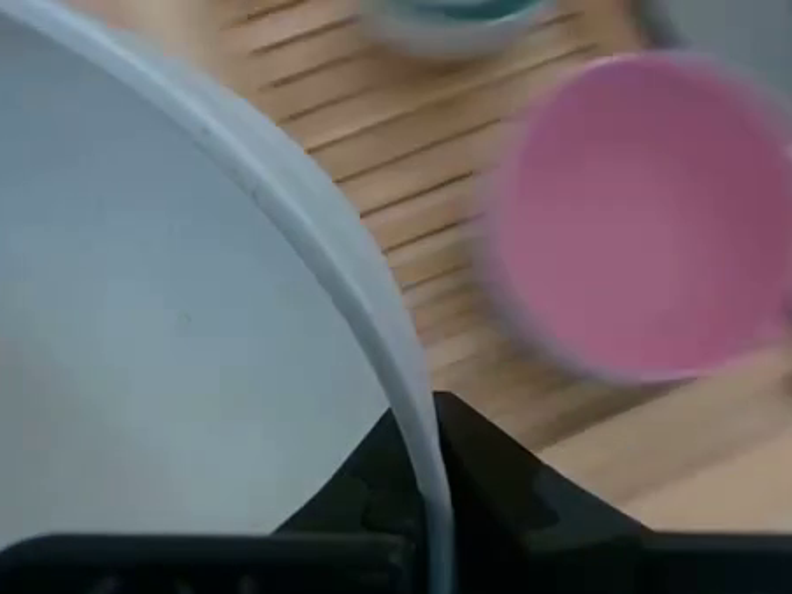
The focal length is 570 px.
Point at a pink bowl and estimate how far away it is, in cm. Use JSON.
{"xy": [654, 213], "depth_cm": 28.1}
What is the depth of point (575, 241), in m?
0.277
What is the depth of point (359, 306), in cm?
7.0
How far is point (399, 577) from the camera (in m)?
0.036
